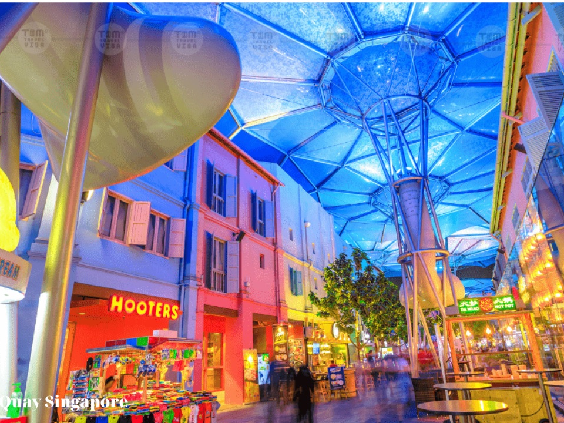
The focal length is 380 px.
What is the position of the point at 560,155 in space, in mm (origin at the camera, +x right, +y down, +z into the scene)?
(3645, -733, 4793)

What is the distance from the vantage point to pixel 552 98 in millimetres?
6628

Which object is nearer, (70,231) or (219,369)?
(70,231)

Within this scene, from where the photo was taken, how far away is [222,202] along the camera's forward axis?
15828 millimetres

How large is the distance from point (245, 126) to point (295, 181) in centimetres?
705

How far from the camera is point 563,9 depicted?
534cm

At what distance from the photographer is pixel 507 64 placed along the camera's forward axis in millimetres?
8243

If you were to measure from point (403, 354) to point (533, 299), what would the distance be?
15559 millimetres

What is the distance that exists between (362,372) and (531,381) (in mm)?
10038

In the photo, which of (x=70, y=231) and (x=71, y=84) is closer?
(x=70, y=231)

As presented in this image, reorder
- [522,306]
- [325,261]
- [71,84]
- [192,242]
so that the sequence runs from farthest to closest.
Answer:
[325,261] > [192,242] > [522,306] > [71,84]

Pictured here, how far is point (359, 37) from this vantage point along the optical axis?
12.3 m

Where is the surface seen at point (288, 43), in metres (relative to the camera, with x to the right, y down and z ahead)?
(0.23, -5.51, 12.40)

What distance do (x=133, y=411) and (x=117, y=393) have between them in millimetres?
1019

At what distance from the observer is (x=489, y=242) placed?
3588cm

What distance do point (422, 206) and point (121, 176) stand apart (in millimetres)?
12179

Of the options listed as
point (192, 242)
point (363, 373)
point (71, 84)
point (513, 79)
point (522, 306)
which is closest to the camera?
point (71, 84)

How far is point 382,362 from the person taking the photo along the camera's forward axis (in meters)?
21.3

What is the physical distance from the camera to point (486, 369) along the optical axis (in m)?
9.93

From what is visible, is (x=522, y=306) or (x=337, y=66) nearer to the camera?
(x=522, y=306)

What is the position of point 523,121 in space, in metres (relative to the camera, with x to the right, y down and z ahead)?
(6.05, -2.25, 9.20)

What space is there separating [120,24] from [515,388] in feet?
29.8

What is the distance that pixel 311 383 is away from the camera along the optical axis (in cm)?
857
